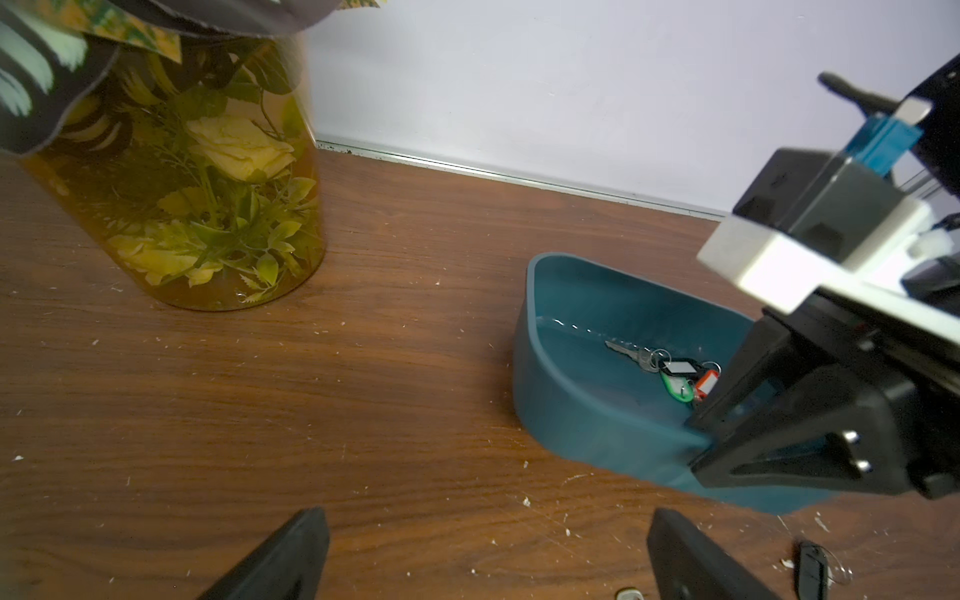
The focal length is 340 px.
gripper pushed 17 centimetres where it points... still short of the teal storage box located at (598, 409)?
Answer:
no
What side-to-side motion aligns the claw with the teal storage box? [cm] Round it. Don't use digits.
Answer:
right six centimetres
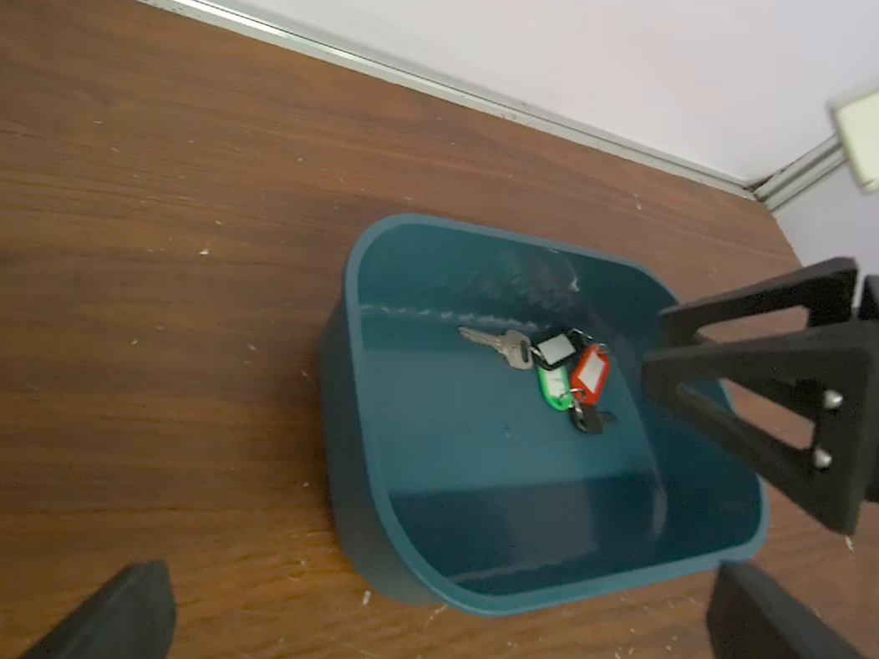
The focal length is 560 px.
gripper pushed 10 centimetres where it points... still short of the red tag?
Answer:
yes
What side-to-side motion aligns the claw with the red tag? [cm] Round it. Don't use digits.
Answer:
right eleven centimetres
